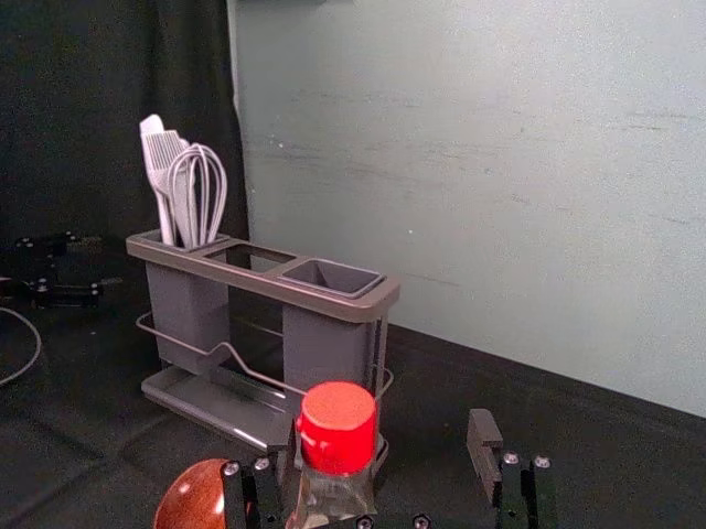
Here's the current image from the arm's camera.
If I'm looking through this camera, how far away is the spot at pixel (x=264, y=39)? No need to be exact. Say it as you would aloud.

thirty-five inches

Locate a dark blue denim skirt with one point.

dark blue denim skirt not visible

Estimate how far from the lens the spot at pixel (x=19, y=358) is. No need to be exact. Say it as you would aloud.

eighteen inches

